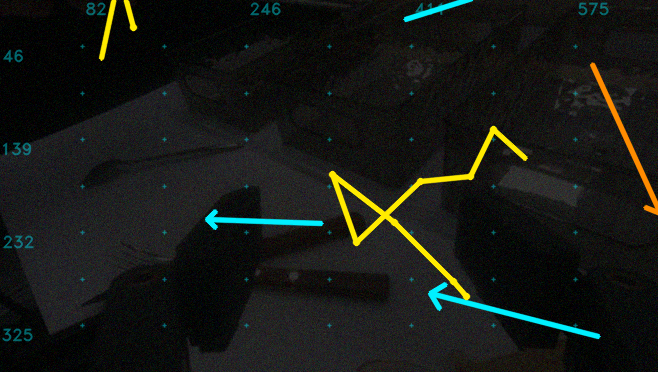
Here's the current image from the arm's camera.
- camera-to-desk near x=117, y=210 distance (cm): 32.3
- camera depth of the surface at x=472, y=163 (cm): 21.5
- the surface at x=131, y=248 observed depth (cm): 27.9
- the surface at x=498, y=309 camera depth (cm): 7.7
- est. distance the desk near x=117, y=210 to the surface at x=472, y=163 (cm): 31.7
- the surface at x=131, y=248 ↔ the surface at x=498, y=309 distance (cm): 28.8
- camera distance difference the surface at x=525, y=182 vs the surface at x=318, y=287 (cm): 4.4
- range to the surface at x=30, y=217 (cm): 33.3
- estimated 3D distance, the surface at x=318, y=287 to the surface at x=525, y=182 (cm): 17.7
